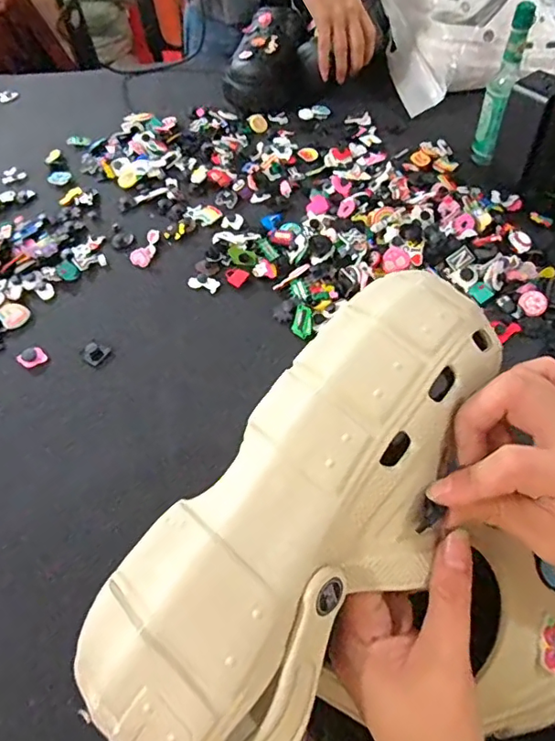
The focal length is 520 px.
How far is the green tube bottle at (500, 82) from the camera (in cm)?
62.6
